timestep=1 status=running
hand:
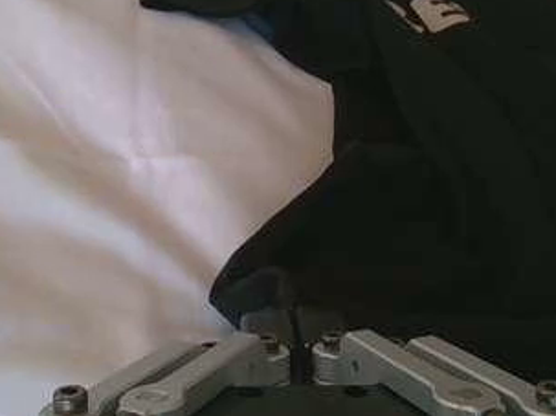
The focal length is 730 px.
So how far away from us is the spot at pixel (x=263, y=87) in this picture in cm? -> 38.0 cm
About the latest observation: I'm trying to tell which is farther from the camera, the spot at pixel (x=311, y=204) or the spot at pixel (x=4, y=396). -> The spot at pixel (x=311, y=204)
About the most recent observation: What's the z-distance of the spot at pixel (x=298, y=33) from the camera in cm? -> 42.1 cm
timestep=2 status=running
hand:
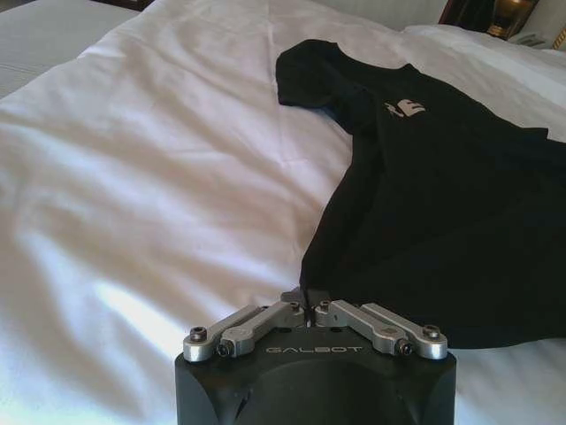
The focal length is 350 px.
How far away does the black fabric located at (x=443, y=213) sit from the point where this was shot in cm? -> 33.8 cm
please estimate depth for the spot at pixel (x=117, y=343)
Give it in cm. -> 19.8 cm
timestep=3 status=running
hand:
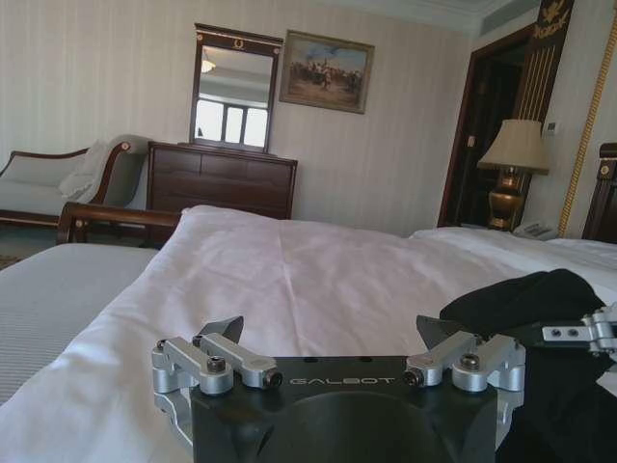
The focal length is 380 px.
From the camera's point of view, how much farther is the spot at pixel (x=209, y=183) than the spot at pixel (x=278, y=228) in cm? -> 167.7 cm
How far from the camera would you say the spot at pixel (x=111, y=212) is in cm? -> 152.7 cm
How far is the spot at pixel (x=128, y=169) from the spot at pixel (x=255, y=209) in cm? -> 100.9 cm
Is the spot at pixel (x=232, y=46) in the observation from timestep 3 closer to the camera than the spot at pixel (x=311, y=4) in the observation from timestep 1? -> No
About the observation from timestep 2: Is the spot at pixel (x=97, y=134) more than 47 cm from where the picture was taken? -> No
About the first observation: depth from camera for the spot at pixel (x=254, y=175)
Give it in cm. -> 32.7 cm
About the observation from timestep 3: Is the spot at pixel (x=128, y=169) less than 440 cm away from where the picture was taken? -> Yes
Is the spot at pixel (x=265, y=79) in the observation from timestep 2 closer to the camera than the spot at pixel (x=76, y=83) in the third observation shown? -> Yes
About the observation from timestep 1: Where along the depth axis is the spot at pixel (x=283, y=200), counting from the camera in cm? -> 32.0 cm
